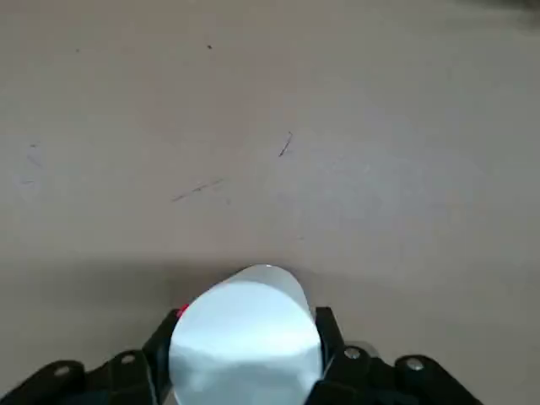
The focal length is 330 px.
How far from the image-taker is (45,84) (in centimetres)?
24.8

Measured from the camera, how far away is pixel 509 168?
0.24 m

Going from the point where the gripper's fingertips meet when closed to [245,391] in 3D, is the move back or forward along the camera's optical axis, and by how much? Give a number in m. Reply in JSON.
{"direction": "back", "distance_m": 0.045}

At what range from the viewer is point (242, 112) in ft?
0.80

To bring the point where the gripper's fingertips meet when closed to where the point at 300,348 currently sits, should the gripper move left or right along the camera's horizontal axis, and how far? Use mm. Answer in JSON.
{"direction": "right", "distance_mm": 19}

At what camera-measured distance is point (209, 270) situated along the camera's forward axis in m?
0.23

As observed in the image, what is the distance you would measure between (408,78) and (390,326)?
18.3 cm

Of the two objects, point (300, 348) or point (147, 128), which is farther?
point (147, 128)

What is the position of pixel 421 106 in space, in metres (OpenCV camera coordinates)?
(0.113, -0.073, 0.243)

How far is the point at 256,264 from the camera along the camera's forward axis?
0.23 metres

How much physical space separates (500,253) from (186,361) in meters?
0.23

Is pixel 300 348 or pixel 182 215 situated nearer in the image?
pixel 300 348

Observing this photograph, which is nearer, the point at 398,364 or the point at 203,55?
the point at 398,364

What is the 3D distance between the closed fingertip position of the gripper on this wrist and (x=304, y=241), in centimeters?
9.1

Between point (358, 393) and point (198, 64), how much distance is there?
0.24 metres

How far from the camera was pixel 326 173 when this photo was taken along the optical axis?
0.787 feet

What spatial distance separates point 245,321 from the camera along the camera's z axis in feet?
0.37

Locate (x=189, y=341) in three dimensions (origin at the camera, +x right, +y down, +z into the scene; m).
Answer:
(-0.029, 0.048, 0.114)

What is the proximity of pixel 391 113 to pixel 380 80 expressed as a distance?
26 mm

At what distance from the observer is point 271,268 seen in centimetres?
21.0

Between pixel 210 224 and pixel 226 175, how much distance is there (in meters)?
0.04

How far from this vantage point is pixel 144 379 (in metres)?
0.09

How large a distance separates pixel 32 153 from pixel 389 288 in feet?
0.92

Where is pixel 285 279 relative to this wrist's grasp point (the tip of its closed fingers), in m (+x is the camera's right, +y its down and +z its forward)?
(0.016, -0.014, 0.019)

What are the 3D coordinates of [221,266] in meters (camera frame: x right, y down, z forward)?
(-0.036, 0.045, 0.235)
